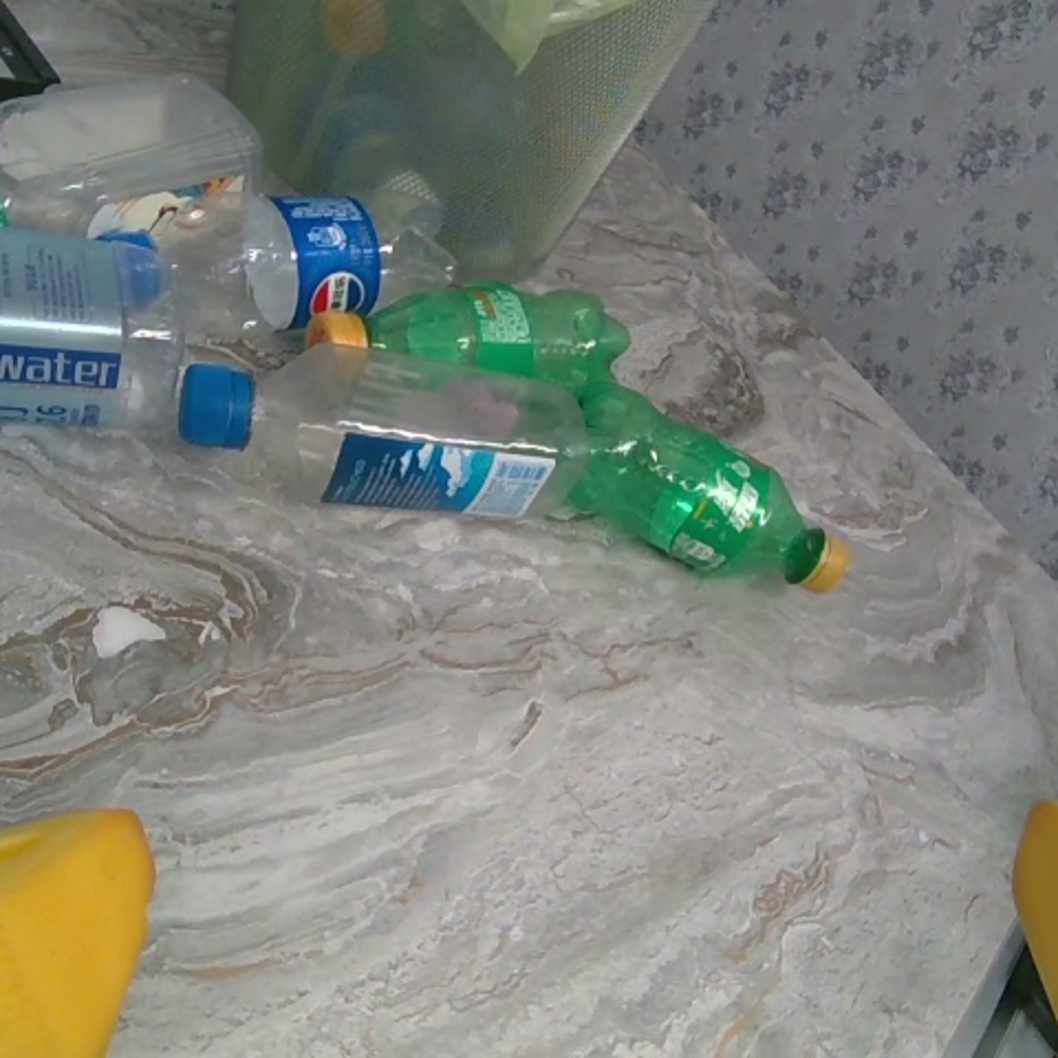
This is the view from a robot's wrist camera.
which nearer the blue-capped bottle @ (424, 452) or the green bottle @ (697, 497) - The blue-capped bottle.
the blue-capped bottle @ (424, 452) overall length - 16.1 cm.
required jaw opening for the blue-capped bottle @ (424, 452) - 6.2 cm.
